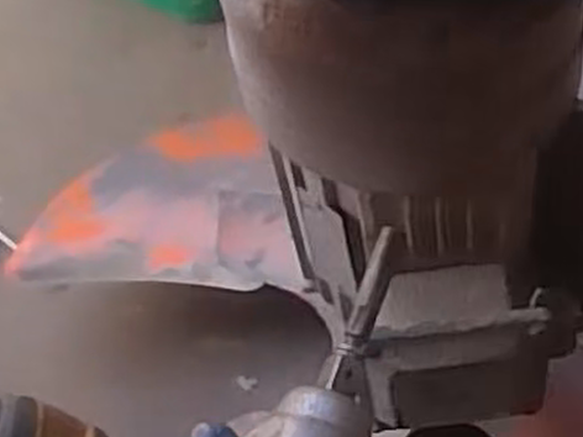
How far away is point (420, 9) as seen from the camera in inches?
13.75

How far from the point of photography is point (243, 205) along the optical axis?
74.6 centimetres

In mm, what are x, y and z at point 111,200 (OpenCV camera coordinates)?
(-129, -12, 749)

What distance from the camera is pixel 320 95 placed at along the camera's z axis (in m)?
0.39

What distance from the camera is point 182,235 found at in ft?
2.35

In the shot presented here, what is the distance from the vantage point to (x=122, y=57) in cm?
95.5

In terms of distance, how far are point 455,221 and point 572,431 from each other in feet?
0.70

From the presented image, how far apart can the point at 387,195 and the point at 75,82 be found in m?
0.57

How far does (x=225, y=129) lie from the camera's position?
32.28 inches

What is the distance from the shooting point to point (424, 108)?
37.9 centimetres

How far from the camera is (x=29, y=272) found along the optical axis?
0.69 metres

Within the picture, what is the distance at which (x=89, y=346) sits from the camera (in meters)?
0.76

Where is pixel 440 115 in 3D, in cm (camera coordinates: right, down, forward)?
(6.1, -4.1, 38.0)

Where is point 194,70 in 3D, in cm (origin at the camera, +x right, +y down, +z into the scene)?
(-8.2, -13.3, 90.8)
